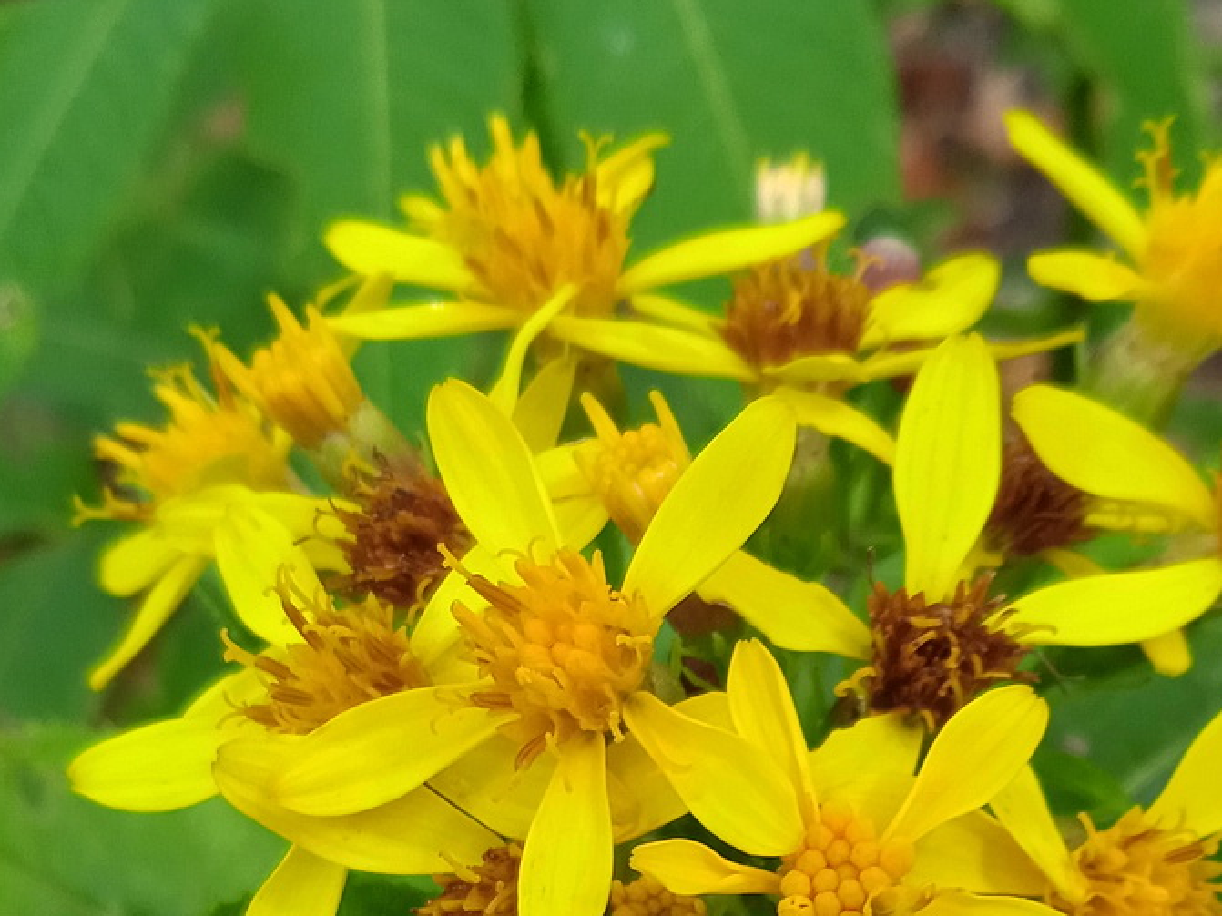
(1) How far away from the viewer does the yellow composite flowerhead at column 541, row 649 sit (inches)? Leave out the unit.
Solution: 4.3
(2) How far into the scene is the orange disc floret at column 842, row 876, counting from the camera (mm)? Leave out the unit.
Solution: 106
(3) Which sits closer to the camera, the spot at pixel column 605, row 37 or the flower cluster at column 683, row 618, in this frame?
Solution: flower cluster at column 683, row 618
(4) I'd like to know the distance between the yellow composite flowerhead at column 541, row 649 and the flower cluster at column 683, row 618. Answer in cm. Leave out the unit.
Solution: 1.3
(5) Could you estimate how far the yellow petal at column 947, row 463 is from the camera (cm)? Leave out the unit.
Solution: 11.8
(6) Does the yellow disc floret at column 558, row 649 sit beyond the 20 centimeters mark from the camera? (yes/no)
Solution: No
